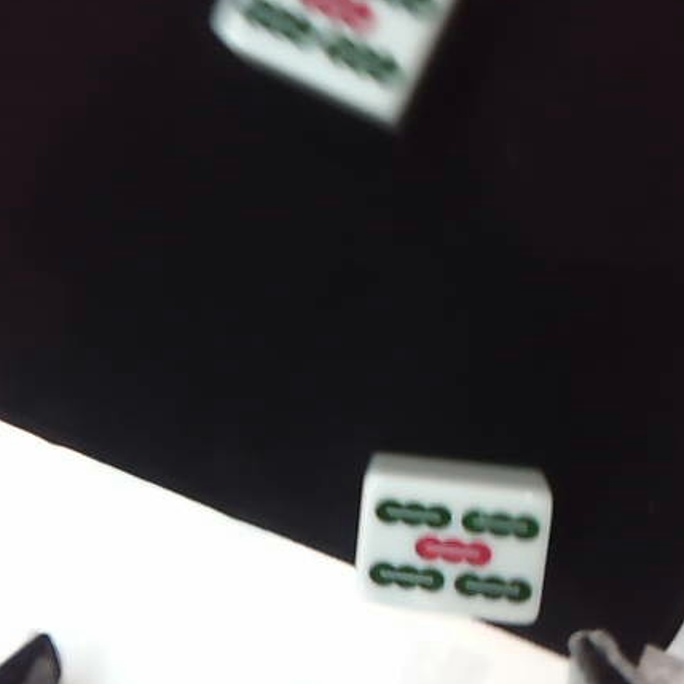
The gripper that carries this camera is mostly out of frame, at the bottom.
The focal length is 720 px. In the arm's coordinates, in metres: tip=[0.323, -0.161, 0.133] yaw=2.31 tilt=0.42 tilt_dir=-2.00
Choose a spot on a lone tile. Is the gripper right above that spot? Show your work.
Lone tile: pixel (455, 539)
Where the gripper would land: (397, 497)
Offset right in the image ≈ 0.014 m
Offset up in the image ≈ -0.009 m
Image right, in the arm's axes = (cos(yaw), sin(yaw)) = (cos(2.31), sin(2.31)) = (-0.674, 0.739)
Image up, in the arm's axes = (-sin(yaw), cos(yaw)) = (-0.739, -0.674)
Move = offset right * image right + offset up * image up = 0.014 * (-0.674, 0.739) + (-0.009) * (-0.739, -0.674) = (-0.003, 0.016) m
Goal = tip + move = (0.323, -0.161) + (-0.003, 0.016) = (0.320, -0.145) m
Length of the move = sqrt((-0.003)^2 + 0.016^2) = 0.016 m
Lined up (within 0.02 m)? 0.016 < 0.02, so yes
